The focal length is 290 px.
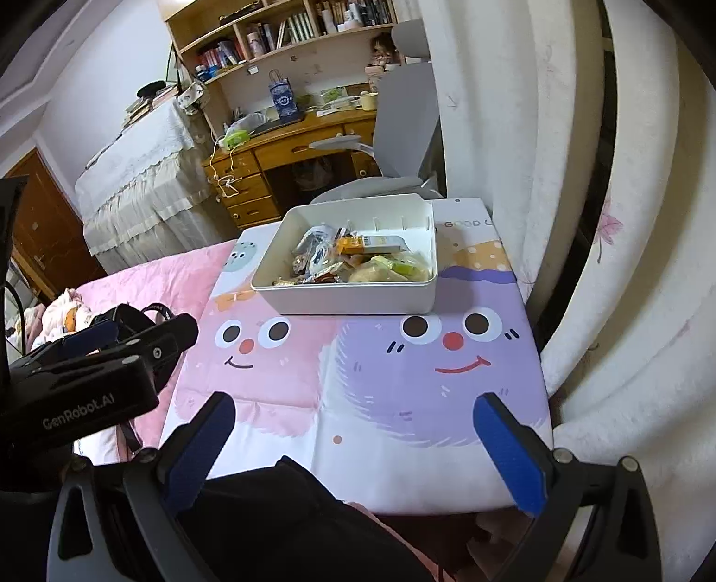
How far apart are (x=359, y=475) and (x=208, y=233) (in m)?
1.687

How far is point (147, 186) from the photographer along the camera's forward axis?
4.374 feet

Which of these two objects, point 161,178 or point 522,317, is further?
point 161,178

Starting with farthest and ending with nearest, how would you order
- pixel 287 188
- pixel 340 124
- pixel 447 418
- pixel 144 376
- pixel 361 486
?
pixel 287 188
pixel 340 124
pixel 447 418
pixel 361 486
pixel 144 376

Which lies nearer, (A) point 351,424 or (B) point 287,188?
(A) point 351,424

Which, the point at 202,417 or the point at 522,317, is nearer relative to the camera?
the point at 202,417

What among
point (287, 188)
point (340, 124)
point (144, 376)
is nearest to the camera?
point (144, 376)

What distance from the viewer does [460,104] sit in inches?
20.02

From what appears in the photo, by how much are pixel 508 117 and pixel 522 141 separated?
4.2 cm

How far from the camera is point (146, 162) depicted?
1.287 metres

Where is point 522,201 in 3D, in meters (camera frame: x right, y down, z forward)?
(0.250, -0.140, 0.367)

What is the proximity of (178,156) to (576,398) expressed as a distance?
1.914 m

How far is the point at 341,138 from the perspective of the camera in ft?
3.664

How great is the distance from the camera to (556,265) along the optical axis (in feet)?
1.142

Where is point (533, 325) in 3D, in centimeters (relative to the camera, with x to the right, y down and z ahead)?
(31.7, 5.7, 44.1)

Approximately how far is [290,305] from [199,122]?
1.610 meters

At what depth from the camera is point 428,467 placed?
0.994 ft

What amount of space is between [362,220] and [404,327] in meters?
0.276

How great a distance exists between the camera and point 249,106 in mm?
1509

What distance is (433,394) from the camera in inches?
14.51

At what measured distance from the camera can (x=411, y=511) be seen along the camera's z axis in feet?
0.882

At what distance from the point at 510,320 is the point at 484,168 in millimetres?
377

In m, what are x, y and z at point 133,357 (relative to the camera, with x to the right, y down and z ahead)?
(-0.077, 0.021, 0.073)
